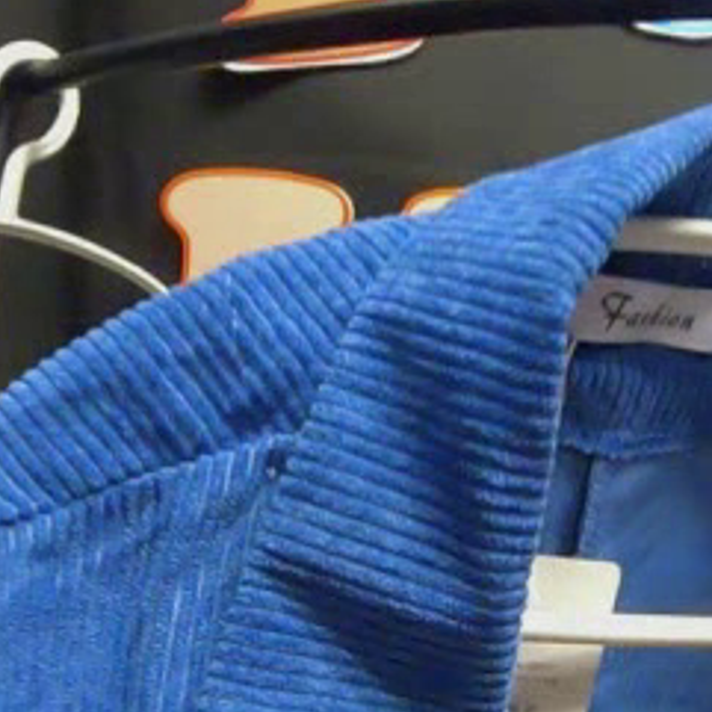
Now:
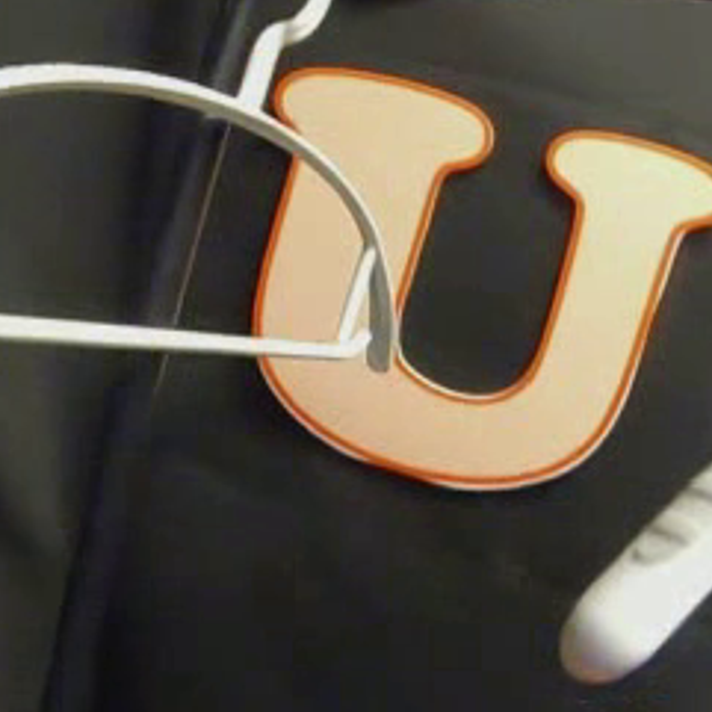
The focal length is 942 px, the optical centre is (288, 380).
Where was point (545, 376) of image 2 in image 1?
hidden
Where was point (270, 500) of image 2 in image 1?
hidden
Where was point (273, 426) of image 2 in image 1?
hidden
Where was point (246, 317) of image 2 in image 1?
hidden
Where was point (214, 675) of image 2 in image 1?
out of view
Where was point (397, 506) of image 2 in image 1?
hidden
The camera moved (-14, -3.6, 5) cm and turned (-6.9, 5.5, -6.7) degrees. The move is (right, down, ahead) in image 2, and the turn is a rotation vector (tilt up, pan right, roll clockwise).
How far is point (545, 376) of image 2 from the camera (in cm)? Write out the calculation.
Match in image 1: hidden, so can't triangulate
Estimated depth ≈ 66.2 cm
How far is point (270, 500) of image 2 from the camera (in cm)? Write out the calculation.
Match in image 1: hidden, so can't triangulate
Estimated depth ≈ 73.3 cm
